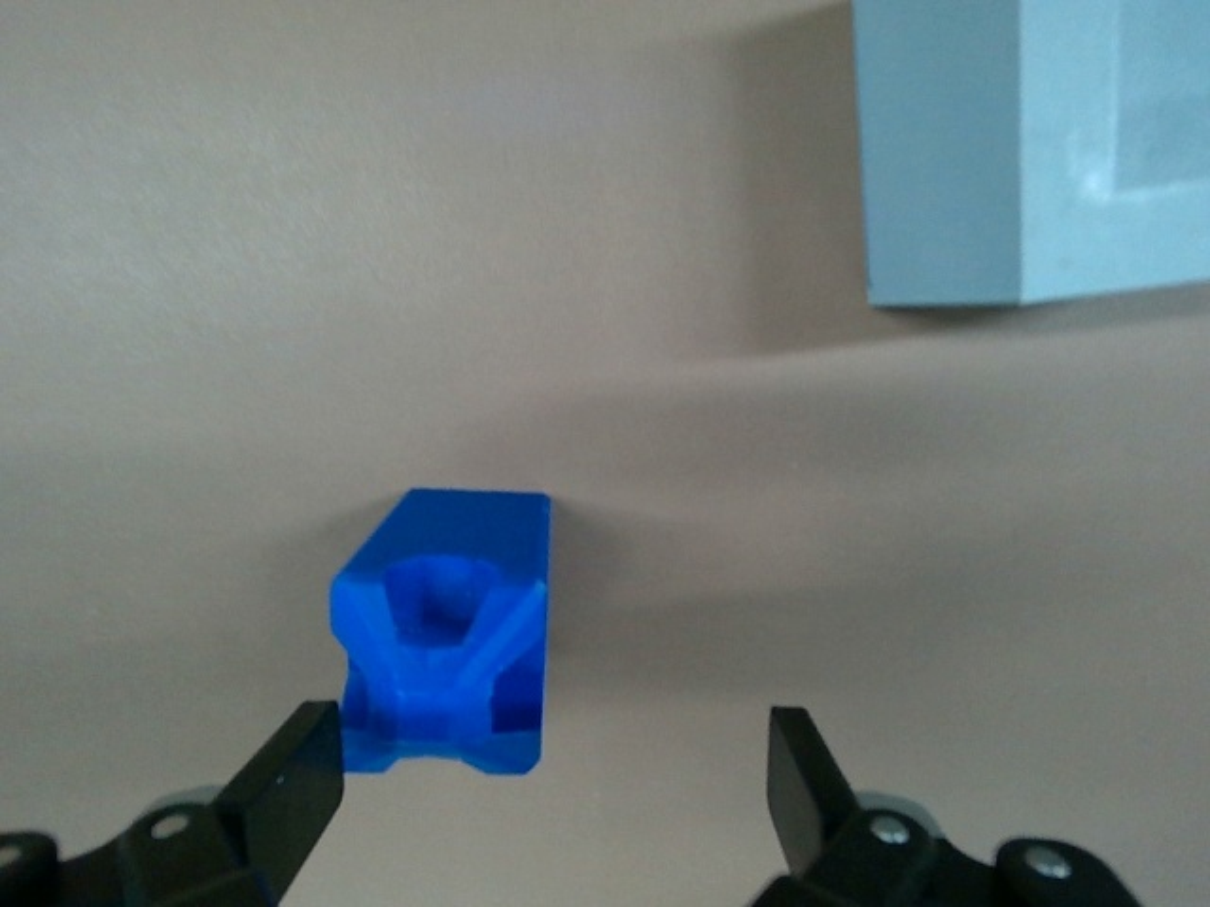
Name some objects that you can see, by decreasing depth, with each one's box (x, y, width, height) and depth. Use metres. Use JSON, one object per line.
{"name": "blue plastic block", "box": [331, 489, 219, 284], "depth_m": 0.157}
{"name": "blue plastic block", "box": [853, 0, 357, 306], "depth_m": 0.148}

